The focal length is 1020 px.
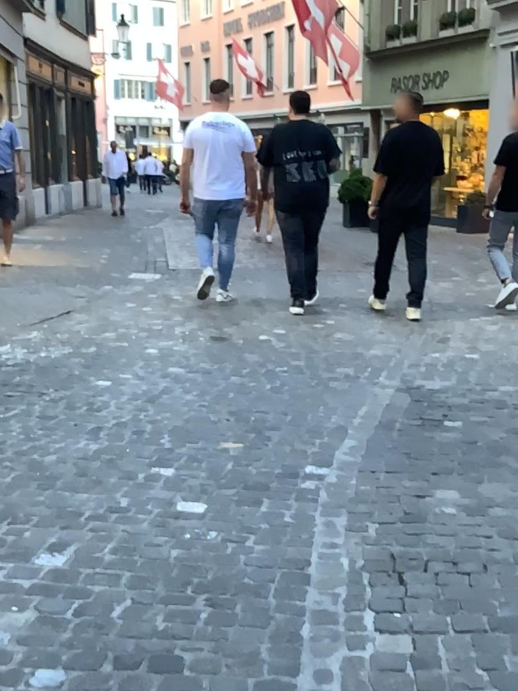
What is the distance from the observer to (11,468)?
4091mm

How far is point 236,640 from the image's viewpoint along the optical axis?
8.84 ft

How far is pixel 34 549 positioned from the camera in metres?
3.25

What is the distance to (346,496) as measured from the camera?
3.88 meters

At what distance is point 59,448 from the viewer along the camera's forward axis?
4371 mm

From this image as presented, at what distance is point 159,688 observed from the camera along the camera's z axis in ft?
7.94

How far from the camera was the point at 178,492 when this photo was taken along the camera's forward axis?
3.88 metres
